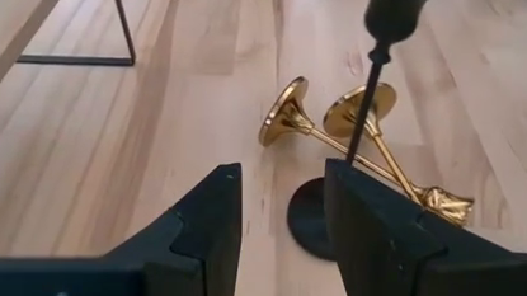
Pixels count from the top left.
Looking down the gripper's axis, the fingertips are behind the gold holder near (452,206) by 155 mm.
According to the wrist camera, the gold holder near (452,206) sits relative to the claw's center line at 110 mm down.
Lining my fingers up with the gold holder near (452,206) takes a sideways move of 135 mm to the right.
